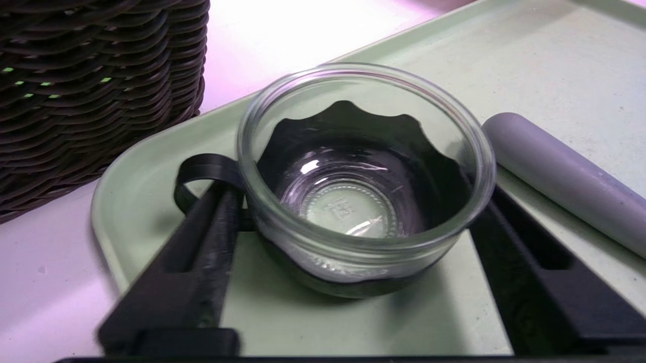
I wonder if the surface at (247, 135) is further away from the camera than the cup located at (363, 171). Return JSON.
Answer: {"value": false}
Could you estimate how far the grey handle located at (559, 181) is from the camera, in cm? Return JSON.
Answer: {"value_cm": 13.7}
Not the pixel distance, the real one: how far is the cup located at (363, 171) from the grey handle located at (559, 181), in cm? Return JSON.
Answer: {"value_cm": 8.4}
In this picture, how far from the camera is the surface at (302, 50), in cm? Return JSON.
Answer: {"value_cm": 22.1}
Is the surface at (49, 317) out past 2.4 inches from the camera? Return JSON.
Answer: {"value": true}
